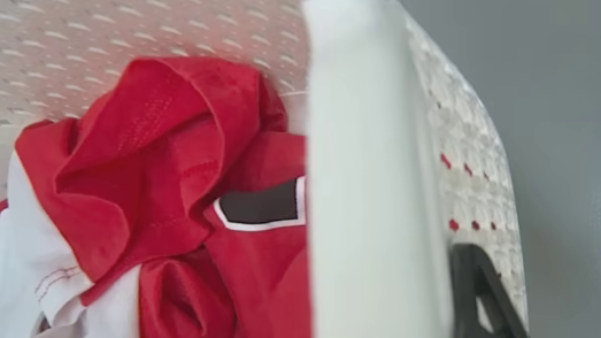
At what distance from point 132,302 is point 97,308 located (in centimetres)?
1.5

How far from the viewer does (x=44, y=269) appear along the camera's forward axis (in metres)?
0.231

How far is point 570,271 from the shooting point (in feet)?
0.857

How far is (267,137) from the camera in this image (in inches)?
8.29

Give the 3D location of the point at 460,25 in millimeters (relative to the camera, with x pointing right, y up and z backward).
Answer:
(89, 80, -311)

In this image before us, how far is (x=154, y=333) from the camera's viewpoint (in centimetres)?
20.3

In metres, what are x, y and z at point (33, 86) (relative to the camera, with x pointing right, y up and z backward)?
(-0.105, 0.032, -0.249)

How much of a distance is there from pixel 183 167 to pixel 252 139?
30mm

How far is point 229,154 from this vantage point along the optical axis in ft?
0.660

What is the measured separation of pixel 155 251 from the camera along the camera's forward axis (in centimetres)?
21.7

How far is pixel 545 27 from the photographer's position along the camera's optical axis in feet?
0.935

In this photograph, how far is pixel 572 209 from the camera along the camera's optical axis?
0.259m

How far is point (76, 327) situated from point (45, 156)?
0.067 meters

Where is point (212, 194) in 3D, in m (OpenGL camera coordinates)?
(-0.031, -0.010, -0.210)

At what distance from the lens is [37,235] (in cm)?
23.4
